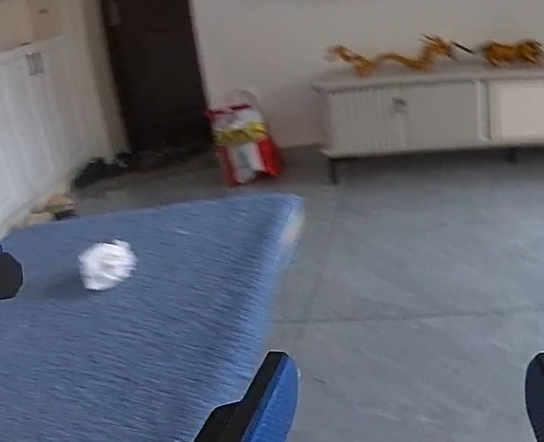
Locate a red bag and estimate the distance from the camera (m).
(244, 145), 2.02m
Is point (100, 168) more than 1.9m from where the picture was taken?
Yep.
